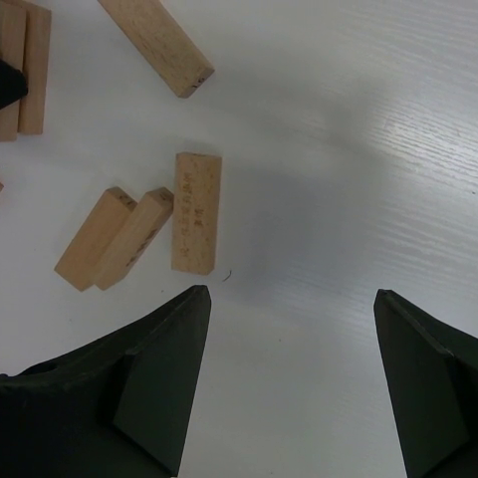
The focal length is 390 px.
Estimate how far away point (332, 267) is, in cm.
25.2
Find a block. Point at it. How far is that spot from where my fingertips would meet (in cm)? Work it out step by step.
Where the fingertips would meet: pixel (288, 300), depth ≈ 14.9 cm
Block: pixel (143, 20), depth ≈ 21.3 cm
Forward = object depth - fingertip depth = 21.3 - 14.9 = 6.4 cm
Right of the fingertips ≈ -8.1 cm
Down from the fingertips ≈ -14.4 cm
Straight-line distance = sqrt(forward^2 + right^2 + down^2) = sqrt(6.4^2 + (-8.1)^2 + (-14.4)^2) = 17.7 cm
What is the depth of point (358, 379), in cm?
27.3
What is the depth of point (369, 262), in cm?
24.8
